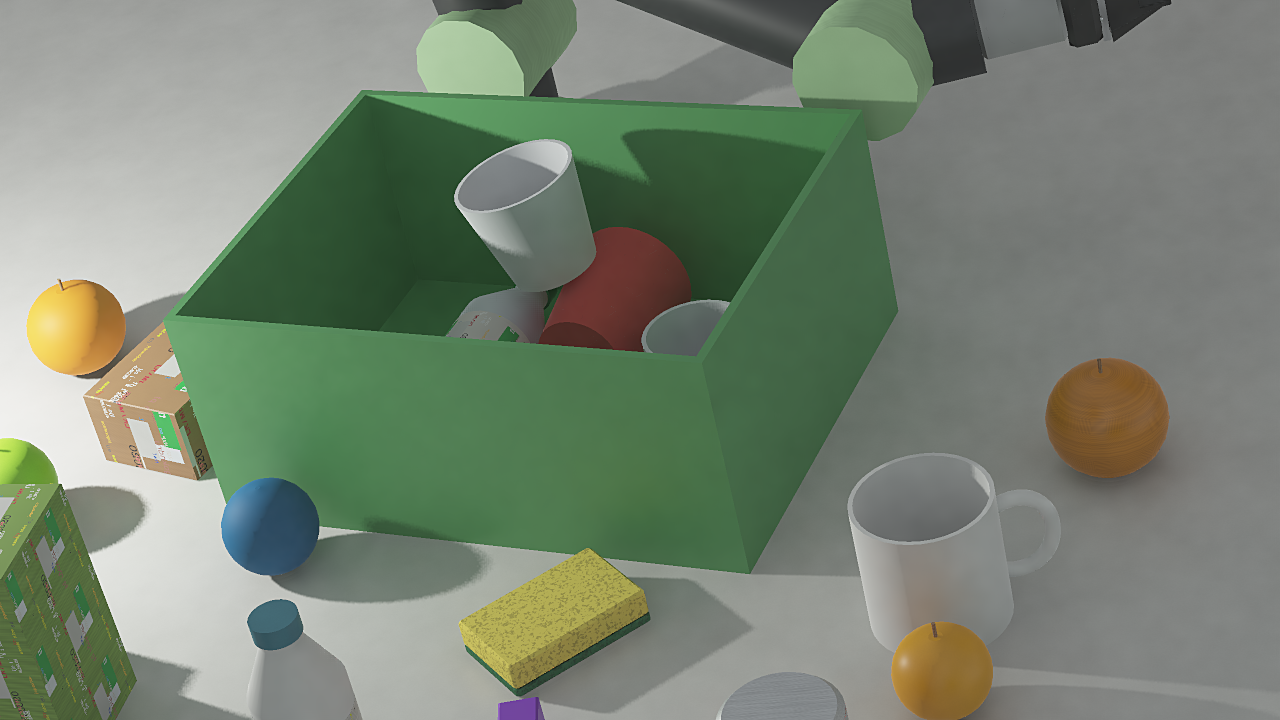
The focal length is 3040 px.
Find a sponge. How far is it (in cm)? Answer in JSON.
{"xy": [554, 621], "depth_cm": 193.6}
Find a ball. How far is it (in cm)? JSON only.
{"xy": [270, 526], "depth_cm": 203.6}
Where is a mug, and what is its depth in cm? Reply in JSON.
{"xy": [945, 565], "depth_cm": 183.0}
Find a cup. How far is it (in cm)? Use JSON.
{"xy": [618, 293], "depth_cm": 213.9}
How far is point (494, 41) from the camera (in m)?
2.33
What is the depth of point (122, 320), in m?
2.33
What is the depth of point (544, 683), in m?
1.93
